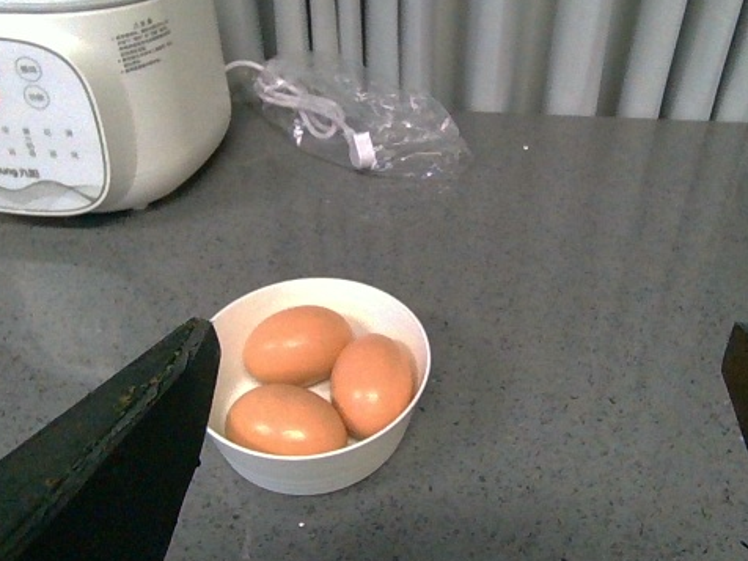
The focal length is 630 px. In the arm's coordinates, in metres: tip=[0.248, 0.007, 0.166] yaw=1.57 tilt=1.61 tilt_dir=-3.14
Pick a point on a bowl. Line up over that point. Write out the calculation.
Bowl: pixel (371, 310)
Going straight down, the gripper lands: below the image
Offset right in the image ≈ -0.033 m
Offset up in the image ≈ 0.200 m
Image right, in the arm's axes = (cos(yaw), sin(yaw)) = (cos(1.57), sin(1.57)) = (0.001, 1.000)
Image up, in the arm's axes = (-sin(yaw), cos(yaw)) = (-1.000, 0.001)
Move = offset right × image right + offset up × image up = -0.033 × (0.001, 1.000) + 0.200 × (-1.000, 0.001) = (-0.200, -0.033) m
Goal = tip + move = (0.248, 0.007) + (-0.200, -0.033) = (0.048, -0.026) m
Length of the move = √((-0.200)² + (-0.033)²) = 0.203 m
Already lined up (within 0.02 m)? 0.203 ≥ 0.02, so no
